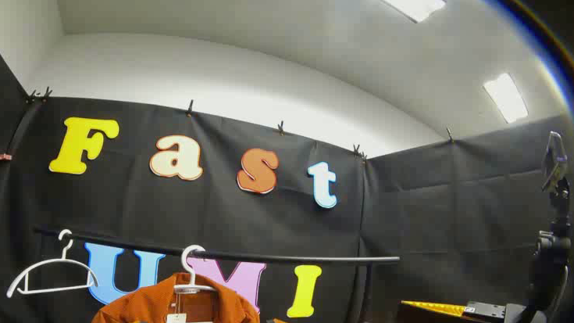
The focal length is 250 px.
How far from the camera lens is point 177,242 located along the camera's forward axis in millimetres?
887

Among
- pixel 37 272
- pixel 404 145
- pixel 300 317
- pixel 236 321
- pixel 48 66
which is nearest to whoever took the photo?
pixel 236 321

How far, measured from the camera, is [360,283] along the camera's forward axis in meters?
1.154

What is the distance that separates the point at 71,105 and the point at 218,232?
109.6 centimetres

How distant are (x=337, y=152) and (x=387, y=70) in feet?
5.100

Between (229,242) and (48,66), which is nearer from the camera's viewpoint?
(229,242)

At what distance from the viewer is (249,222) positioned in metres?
1.067

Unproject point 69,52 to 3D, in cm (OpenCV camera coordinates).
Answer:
(-193.8, -143.3, 158.2)

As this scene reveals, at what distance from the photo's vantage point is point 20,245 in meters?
0.525

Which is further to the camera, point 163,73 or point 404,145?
point 404,145

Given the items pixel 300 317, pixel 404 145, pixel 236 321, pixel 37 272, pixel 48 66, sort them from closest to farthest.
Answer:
pixel 236 321 < pixel 37 272 < pixel 300 317 < pixel 48 66 < pixel 404 145

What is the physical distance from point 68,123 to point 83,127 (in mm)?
103

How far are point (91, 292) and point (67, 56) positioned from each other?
244.9cm

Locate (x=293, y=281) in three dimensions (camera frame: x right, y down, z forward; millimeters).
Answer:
(58, 609, 1024)

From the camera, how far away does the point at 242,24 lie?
204.4 cm

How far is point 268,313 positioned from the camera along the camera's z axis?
35.70 inches

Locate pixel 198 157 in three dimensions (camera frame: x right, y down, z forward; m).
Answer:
(-0.405, -0.028, 1.111)

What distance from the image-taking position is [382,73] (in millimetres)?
2403

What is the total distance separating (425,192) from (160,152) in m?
1.235

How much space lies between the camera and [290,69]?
2.376 m

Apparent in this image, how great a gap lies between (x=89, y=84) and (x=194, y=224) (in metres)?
1.699

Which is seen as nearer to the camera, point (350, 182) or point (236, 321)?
point (236, 321)

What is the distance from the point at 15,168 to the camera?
64.0 cm
